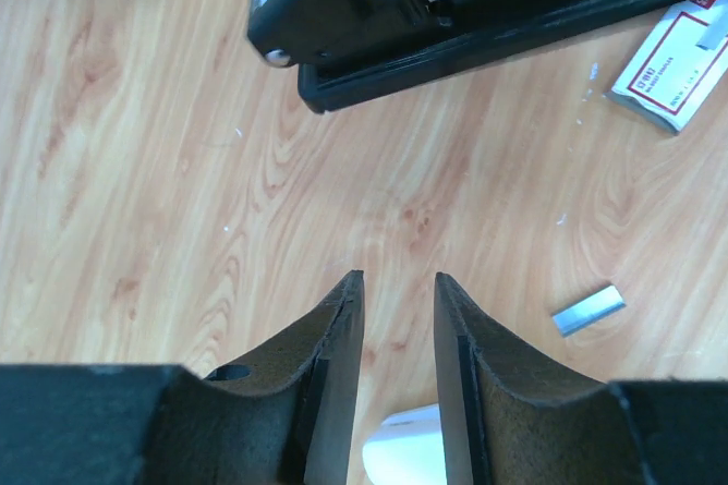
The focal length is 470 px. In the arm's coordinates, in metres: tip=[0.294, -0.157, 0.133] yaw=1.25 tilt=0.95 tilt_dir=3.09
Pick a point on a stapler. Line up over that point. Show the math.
Stapler: pixel (363, 22)
Where the gripper would land: (474, 262)
Error right in the picture ≈ 0.003 m
Error up in the picture ≈ 0.068 m
Picture right, in the arm's axes = (cos(yaw), sin(yaw)) = (cos(1.25), sin(1.25)) = (0.315, 0.949)
Picture up, in the arm's axes = (-sin(yaw), cos(yaw)) = (-0.949, 0.315)
Move = error right × picture right + error up × picture up = 0.003 × (0.315, 0.949) + 0.068 × (-0.949, 0.315) = (-0.064, 0.024) m
Target = tip + move = (0.294, -0.157) + (-0.064, 0.024) = (0.230, -0.133) m
Length of the move = √((-0.064)² + 0.024²) = 0.068 m
Already lined up (within 0.02 m)? 0.068 ≥ 0.02, so no
